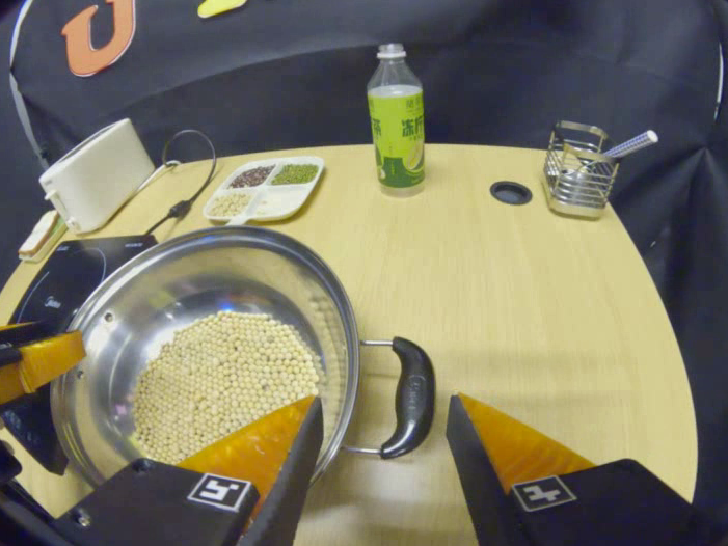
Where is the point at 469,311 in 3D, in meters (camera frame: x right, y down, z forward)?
(0.094, 0.039, 0.283)

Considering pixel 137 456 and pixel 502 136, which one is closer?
pixel 137 456

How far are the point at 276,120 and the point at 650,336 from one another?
734mm

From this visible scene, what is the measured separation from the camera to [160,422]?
0.229m

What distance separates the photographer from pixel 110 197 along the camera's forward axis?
18.99 inches

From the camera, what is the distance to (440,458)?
0.644ft

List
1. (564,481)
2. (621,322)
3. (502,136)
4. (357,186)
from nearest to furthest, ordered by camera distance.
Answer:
(564,481), (621,322), (357,186), (502,136)

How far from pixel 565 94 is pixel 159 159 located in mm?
934

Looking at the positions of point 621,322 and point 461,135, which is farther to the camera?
point 461,135

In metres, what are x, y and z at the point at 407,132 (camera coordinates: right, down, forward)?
(0.047, -0.180, 0.343)

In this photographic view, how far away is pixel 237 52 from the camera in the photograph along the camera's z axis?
0.483 meters

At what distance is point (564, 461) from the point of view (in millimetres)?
75

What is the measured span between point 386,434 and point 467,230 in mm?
255

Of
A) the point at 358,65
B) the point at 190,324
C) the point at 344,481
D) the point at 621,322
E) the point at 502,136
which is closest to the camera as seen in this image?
the point at 344,481

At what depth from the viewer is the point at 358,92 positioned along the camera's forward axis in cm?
55.0

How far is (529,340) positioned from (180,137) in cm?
78.4

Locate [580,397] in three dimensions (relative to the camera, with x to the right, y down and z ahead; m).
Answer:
(0.170, 0.113, 0.207)

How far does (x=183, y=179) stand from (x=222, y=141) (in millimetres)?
162

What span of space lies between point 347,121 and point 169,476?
673 millimetres

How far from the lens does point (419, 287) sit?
311mm

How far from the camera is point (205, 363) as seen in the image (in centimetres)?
27.4

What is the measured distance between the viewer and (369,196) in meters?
0.426

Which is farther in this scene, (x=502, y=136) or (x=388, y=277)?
(x=502, y=136)
